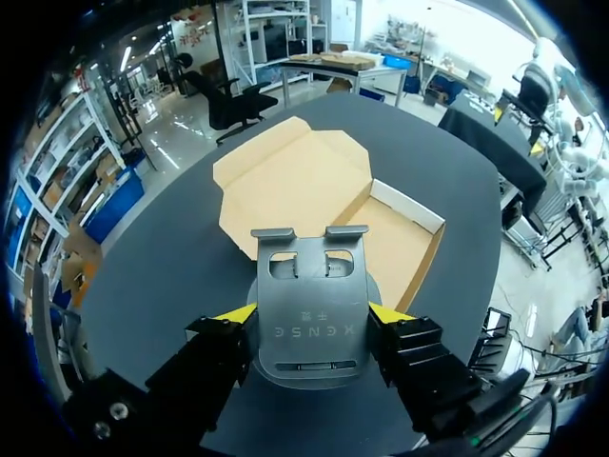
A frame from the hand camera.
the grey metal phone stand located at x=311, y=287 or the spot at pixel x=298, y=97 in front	The grey metal phone stand located at x=311, y=287.
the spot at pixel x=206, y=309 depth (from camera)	0.252 m.
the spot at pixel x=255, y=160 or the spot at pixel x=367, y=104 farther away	The spot at pixel x=367, y=104.
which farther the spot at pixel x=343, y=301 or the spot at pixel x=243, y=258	The spot at pixel x=243, y=258.
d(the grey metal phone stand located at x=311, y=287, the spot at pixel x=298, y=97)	2.979 m.
